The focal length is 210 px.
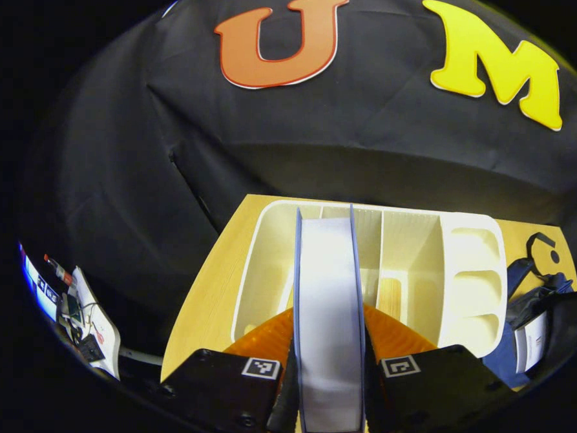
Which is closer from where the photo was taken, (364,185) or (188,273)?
(364,185)

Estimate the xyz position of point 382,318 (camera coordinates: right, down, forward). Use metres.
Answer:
(0.056, 0.074, 0.104)

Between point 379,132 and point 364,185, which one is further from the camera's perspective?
point 364,185

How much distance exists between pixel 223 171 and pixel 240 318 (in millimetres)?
512

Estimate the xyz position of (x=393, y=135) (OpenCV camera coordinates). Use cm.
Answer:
(20.0, -18.8, 33.7)

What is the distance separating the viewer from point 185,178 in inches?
25.70

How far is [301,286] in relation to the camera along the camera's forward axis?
0.122 m

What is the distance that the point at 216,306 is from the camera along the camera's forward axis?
1.230 feet

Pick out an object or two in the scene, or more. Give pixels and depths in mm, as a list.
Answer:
- light wooden table (204, 295): 398 mm

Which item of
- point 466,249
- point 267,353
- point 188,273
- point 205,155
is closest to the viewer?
point 267,353

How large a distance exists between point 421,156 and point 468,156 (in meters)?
0.109

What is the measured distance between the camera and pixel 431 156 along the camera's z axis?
0.328 meters

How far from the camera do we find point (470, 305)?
15.7cm

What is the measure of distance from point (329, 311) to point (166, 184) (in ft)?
2.278

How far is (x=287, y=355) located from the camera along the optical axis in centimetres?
7.8

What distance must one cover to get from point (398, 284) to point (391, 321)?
0.273m

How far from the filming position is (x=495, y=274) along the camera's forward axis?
5.79 inches

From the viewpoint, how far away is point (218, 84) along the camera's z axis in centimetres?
36.8
